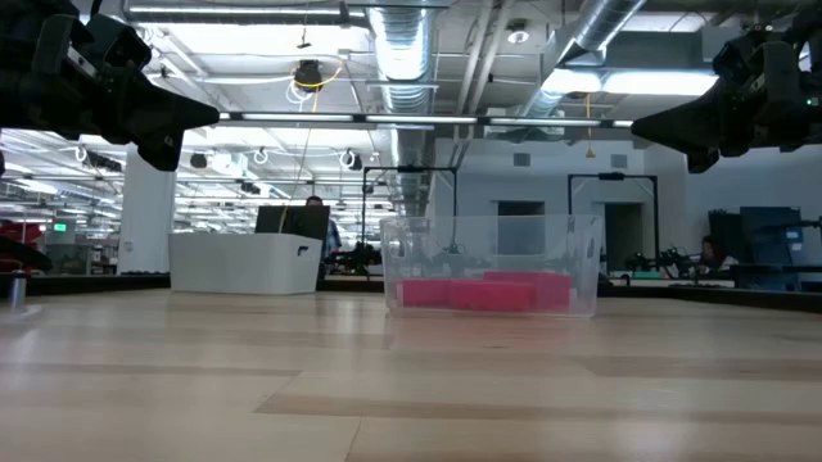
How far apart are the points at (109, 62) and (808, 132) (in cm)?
63.9
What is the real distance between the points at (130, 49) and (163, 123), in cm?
9.8
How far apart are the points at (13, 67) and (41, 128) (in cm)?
5.6
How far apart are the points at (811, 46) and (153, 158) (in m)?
0.661
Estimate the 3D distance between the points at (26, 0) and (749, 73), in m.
0.669
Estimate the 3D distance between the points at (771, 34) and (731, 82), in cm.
6.1
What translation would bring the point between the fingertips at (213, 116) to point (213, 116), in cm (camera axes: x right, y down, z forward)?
0.1, 0.1, -0.2
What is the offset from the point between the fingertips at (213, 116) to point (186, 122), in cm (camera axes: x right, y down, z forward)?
-2.0, 0.9, -1.0
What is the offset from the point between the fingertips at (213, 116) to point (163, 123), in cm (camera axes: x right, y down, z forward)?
-3.6, 1.2, -2.0
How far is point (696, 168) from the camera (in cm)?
46.6
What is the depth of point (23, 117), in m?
0.372
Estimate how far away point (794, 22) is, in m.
0.367
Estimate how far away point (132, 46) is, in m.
0.410
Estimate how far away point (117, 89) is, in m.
0.361
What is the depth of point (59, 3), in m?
0.400
